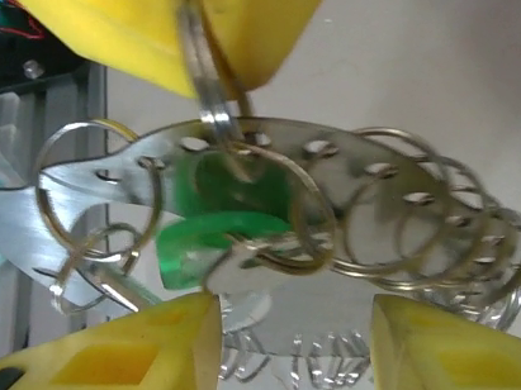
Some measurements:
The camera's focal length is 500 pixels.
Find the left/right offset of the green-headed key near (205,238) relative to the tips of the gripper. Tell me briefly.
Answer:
Looks like 16mm to the left.
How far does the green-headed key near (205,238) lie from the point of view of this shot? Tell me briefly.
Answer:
About 87mm from the camera.
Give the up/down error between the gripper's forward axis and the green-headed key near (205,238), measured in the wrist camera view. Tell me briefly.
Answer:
A correction of 17mm up.
